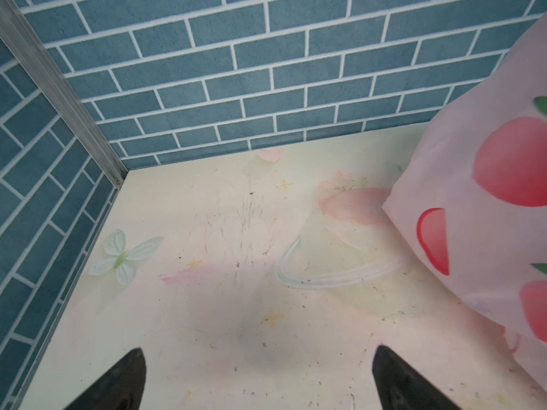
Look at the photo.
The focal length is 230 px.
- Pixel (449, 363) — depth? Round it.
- approximately 0.23 m
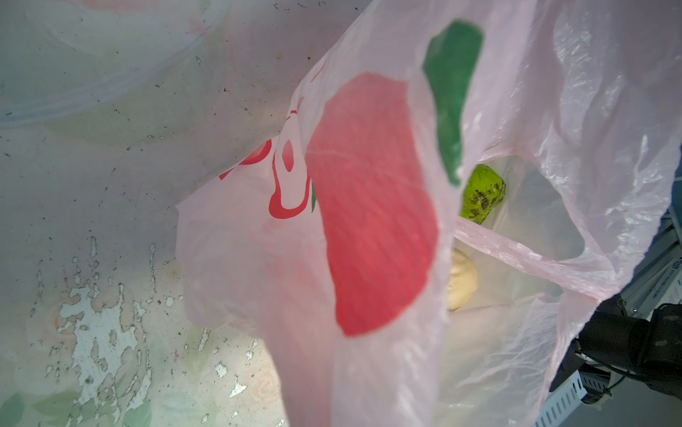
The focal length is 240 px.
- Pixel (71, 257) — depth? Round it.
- approximately 0.21 m
